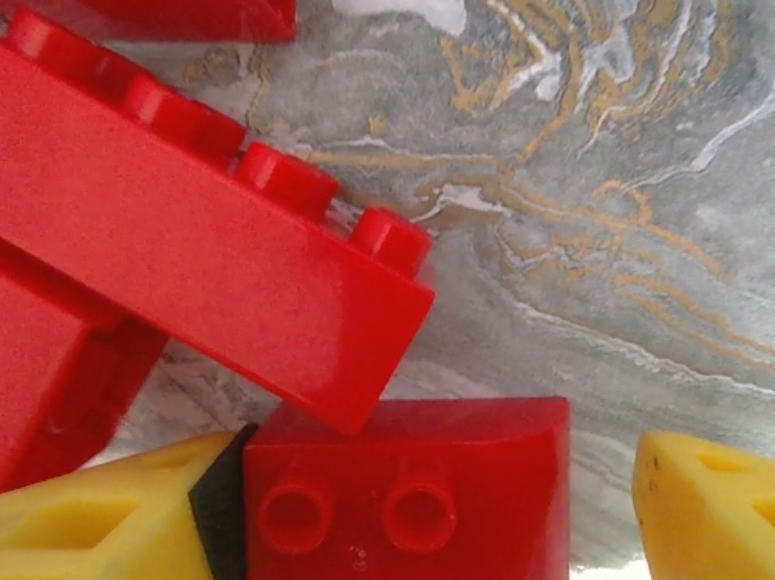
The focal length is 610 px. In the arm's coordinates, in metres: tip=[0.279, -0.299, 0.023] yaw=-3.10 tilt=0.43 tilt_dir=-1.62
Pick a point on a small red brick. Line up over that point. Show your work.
Small red brick: pixel (406, 492)
Where the gripper would land: (444, 465)
Error right in the image ≈ -0.006 m
Error up in the image ≈ 0.005 m, after correcting for the viewing angle (in raw pixels, the point is below the landing spot)
Image right, in the arm's axes = (cos(yaw), sin(yaw)) = (cos(-3.10), sin(-3.10)) = (-0.999, -0.042)
Image up, in the arm's axes = (-sin(yaw), cos(yaw)) = (0.042, -0.999)
Move = error right × image right + error up × image up = -0.006 × (-0.999, -0.042) + 0.005 × (0.042, -0.999) = (0.006, -0.005) m
Target = tip + move = (0.279, -0.299) + (0.006, -0.005) = (0.285, -0.304) m
Distance to move = √(0.006² + (-0.005)²) = 0.008 m
Already lined up (within 0.02 m)? 0.008 < 0.02, so yes
